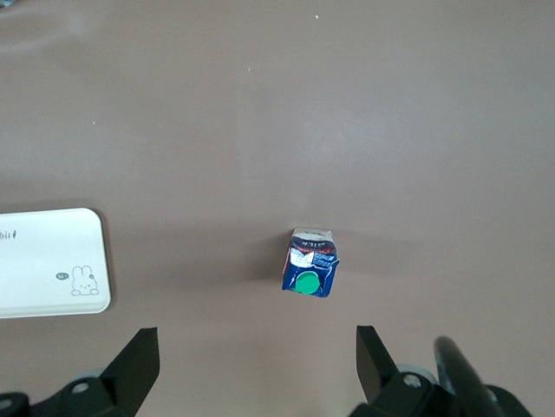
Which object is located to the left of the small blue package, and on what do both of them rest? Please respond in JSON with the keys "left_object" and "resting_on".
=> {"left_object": "white rounded rectangular object with a rabbit drawing", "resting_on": "plain greyish-brown surface"}
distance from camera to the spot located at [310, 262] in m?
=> About 0.467 m
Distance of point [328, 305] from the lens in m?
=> About 0.679 m
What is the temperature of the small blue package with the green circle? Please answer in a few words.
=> It cannot be determined from the photo.
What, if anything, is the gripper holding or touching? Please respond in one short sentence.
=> The gripper is not holding or touching anything.
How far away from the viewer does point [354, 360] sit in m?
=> About 0.689 m
